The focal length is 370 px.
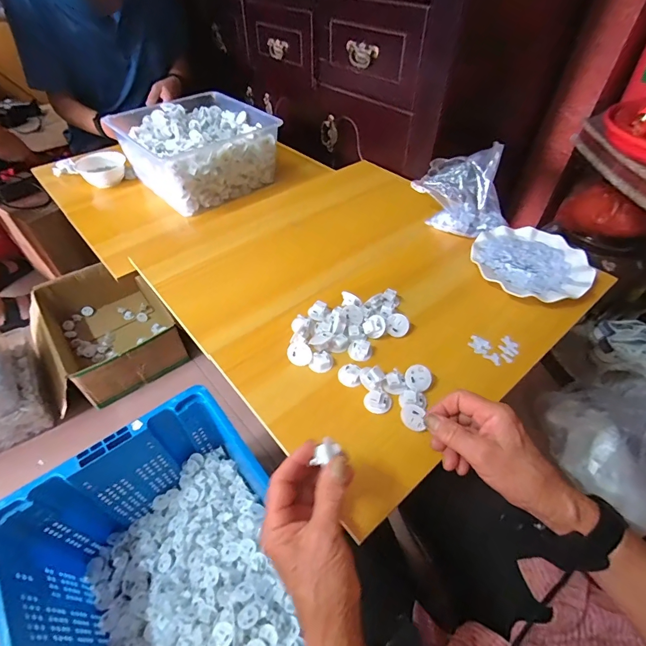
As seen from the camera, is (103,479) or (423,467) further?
(103,479)

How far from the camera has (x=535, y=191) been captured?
3.972 feet

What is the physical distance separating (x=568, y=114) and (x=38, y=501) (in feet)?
4.90

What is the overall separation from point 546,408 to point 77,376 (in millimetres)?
1255

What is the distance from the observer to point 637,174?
2.592 ft

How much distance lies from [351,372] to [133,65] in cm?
126.9

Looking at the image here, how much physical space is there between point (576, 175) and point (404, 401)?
1082 mm

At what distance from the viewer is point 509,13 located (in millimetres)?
841

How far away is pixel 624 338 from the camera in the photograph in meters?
1.07

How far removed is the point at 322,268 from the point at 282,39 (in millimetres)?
762

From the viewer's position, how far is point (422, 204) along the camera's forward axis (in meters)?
0.79

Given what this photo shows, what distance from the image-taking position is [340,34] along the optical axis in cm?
81.8

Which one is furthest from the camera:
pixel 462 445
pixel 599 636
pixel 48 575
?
pixel 48 575

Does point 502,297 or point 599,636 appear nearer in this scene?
point 599,636

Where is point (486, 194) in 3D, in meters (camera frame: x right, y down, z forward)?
(0.293, -0.231, 0.664)

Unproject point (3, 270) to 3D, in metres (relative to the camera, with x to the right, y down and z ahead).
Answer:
(-1.252, -0.206, 1.448)

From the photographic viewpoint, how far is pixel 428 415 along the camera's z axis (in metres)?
0.37

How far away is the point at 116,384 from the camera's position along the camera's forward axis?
41.56 inches

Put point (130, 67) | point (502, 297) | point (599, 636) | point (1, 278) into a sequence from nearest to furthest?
point (599, 636) → point (502, 297) → point (130, 67) → point (1, 278)

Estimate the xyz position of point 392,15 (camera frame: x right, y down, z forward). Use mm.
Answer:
(137, -605, 727)

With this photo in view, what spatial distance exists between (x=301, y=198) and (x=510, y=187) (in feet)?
2.67

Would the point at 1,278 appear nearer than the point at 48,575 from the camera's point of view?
No

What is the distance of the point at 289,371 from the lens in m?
0.49
